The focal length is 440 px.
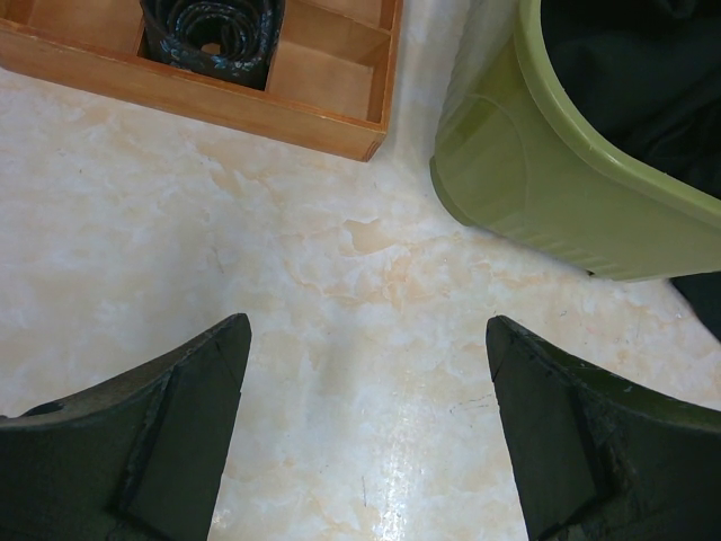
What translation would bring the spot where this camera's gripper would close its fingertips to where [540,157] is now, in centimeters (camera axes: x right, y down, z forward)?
(9.7, -8.3, 9.8)

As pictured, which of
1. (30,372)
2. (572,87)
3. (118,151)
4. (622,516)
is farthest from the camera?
(118,151)

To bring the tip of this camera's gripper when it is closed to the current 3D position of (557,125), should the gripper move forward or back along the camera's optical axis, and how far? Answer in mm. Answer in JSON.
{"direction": "forward", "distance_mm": 66}

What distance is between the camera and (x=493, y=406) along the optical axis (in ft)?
1.153

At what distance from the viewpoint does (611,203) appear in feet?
0.833

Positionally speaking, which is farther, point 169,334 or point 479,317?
point 479,317

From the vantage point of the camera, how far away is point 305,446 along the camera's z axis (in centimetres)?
30.4

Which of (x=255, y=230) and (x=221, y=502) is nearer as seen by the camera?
(x=221, y=502)

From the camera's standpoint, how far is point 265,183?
33.3 centimetres

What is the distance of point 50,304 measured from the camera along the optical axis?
0.276 metres

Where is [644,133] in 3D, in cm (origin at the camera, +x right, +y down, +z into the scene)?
(16.0, -7.9, 25.0)

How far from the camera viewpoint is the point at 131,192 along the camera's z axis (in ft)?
0.997

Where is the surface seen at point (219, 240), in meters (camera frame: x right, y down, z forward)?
(-0.106, -0.022, 0.315)

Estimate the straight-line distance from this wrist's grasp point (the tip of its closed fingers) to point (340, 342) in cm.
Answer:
18.1

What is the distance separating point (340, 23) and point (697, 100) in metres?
0.242

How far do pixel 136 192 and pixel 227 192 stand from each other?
0.061 m

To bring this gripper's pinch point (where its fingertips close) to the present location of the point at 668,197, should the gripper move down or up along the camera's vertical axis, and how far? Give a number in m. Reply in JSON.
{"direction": "up", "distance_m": 0.057}

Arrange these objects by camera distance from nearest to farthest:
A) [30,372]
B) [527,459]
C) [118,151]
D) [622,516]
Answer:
1. [622,516]
2. [527,459]
3. [30,372]
4. [118,151]

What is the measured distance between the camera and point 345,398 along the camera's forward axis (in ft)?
1.046

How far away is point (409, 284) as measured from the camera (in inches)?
13.84

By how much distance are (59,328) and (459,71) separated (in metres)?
0.349

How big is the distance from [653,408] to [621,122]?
8.85 inches

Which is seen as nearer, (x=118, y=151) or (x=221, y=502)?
(x=221, y=502)

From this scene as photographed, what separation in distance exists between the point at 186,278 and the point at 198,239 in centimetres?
2.9

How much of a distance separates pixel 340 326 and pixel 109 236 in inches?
6.71

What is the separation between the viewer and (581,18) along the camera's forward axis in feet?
0.807

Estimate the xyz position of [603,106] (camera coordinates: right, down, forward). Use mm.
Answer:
(130, -90, 239)
